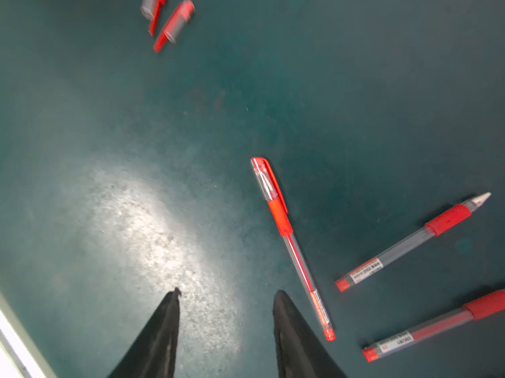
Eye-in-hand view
[request] The red cap at <369, 352> - up or down from the gripper's centerline in the wrist image?
[reply] down
[request] Q: in the end effector's frame, how should the end effector translate to align with the pen at <264, 175>?
[reply] right: 0.036 metres; up: 0.003 metres
[request] How far should you strafe to line up with the red cap at <369, 352>?
[reply] right: 0.117 metres
[request] How far back from the lens is the pen at <264, 175>?
[reply] roughly 0.194 metres
[request] How far must I push the gripper forward so the fingertips line up with the red cap at <369, 352>?
[reply] roughly 0.041 metres
